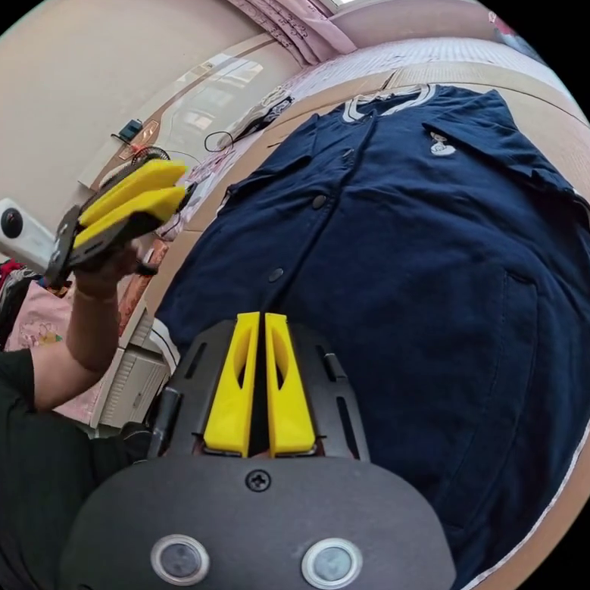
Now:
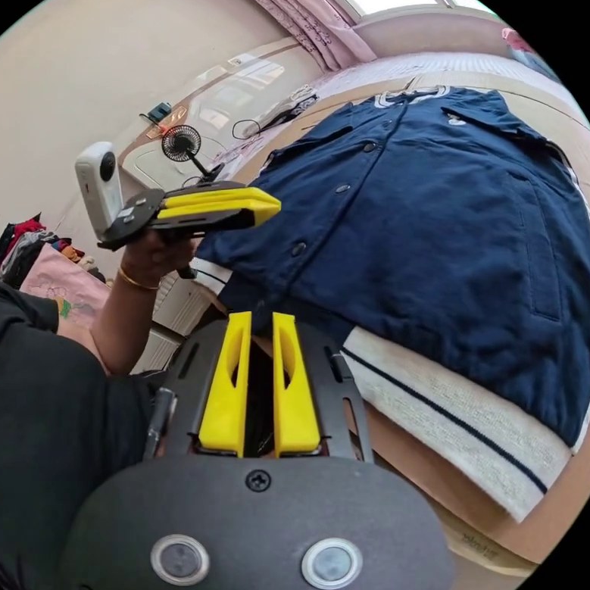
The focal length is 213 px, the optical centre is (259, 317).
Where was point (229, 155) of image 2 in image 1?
[203, 171]
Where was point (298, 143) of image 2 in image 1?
[254, 177]
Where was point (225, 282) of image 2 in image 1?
[176, 363]
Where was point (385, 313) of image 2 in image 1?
hidden
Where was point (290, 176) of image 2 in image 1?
[238, 231]
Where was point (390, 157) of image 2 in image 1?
[340, 222]
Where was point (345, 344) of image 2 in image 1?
hidden
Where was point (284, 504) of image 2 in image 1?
on the gripper
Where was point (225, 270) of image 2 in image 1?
[176, 349]
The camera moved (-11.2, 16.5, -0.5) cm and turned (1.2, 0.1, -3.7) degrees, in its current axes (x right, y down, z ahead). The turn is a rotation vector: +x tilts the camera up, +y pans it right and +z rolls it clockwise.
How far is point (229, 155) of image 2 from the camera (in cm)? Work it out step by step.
Match in image 1: (203, 171)
Lens distortion: too large to triangulate
Estimated depth ≈ 132.5 cm
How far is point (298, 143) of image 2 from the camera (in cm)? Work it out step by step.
Match in image 1: (254, 177)
Lens distortion: too large to triangulate
Estimated depth ≈ 53.2 cm
